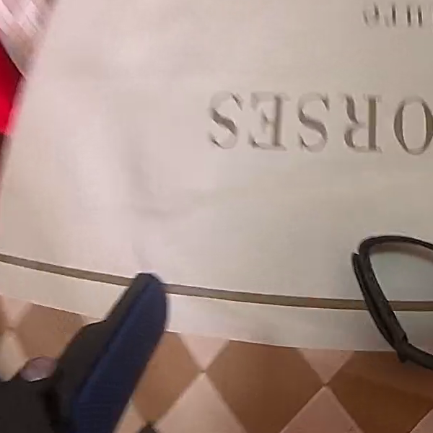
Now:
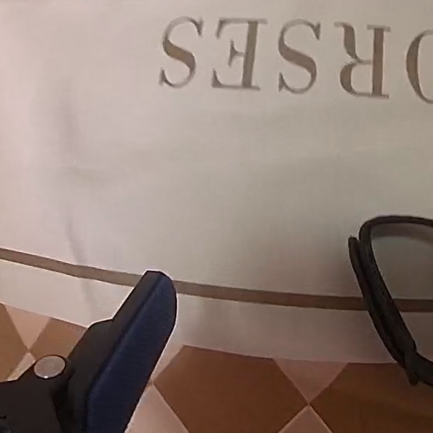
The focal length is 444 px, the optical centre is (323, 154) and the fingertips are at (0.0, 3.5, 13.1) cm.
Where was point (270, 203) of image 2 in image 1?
[293, 231]
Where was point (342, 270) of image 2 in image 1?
[347, 279]
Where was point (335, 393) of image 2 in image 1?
[345, 376]
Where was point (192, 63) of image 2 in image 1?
[234, 129]
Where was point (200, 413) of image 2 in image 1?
[239, 395]
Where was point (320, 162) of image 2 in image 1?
[330, 199]
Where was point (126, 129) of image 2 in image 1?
[184, 178]
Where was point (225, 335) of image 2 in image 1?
[258, 330]
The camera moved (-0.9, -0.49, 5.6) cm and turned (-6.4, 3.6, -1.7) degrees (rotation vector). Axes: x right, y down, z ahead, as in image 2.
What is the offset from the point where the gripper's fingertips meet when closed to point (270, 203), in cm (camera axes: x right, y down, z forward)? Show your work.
Match in image 1: (293, 231)
Lens distortion: small
Corrected for the turn = (293, 231) rotated by (6.4, -3.6, 1.7) degrees = (264, 180)
Parallax in y = 180 - 203 = -23 px
Pixels from centre = 180 - 154 = 26 px
Depth = (focal length × move down - pixels from centre × move ahead) / parallax = (444 × (-0.49) - 26 × 5.6) / (-23) = (-217.56 - 145.6) / (-23) = -363.16 / (-23) = 15.8 cm
Right of the camera = (x - centre x) × depth / focal length = (270 - 323) × 15.8 / 444 = -1.9 cm
Down from the camera = (y - centre y) × depth / focal length = (203 - 154) × 15.8 / 444 = 1.7 cm
Offset = (right, down, depth) - fingertips = (-1.9, 1.7, 15.8) - (0.0, 3.5, 13.1) = (-1.9, -1.8, 2.7) cm
Between the fingers? no
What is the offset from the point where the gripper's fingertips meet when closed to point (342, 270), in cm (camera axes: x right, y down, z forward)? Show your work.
Match in image 1: (347, 279)
Lens distortion: small
Corrected for the turn = (347, 279) rotated by (6.4, -3.6, 1.7) degrees = (316, 227)
Parallax in y = 227 - 270 = -43 px
Pixels from centre = 227 - 154 = 73 px
Depth = (focal length × move down - pixels from centre × move ahead) / parallax = (444 × (-0.49) - 73 × 5.6) / (-43) = (-217.56 - 408.8) / (-43) = -626.36 / (-43) = 14.6 cm
Right of the camera = (x - centre x) × depth / focal length = (342 - 323) × 14.6 / 444 = 0.6 cm
Down from the camera = (y - centre y) × depth / focal length = (270 - 154) × 14.6 / 444 = 3.8 cm
Offset = (right, down, depth) - fingertips = (0.6, 3.8, 14.6) - (0.0, 3.5, 13.1) = (0.6, 0.3, 1.5) cm
Between the fingers? maybe
